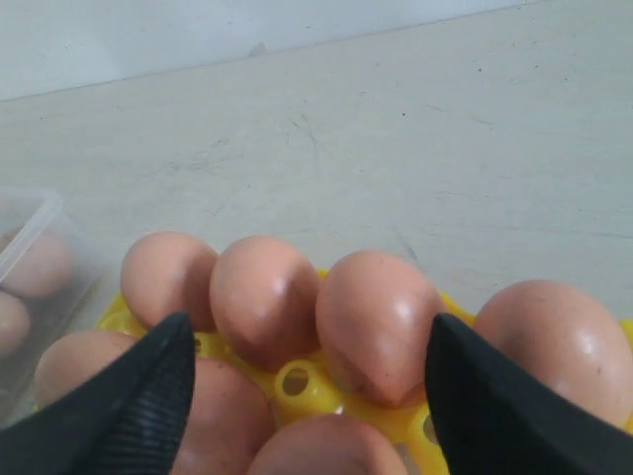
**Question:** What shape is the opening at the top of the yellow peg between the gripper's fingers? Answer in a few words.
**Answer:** Round, like a ring

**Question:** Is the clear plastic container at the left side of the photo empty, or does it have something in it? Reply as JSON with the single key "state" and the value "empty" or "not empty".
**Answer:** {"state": "not empty"}

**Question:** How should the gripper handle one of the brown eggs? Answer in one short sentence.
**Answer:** Close on it slowly with a light grip, as the shell could crack.

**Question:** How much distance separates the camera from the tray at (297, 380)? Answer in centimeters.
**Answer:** From the lens, the tray at (297, 380) is about 16.4 cm away.

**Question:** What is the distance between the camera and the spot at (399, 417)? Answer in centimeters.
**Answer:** The distance from the camera to the spot at (399, 417) is 14.7 cm.

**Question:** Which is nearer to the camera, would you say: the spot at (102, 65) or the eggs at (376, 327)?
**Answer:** Of the eggs at (376, 327) and the spot at (102, 65), the one nearer the lens is the eggs at (376, 327).

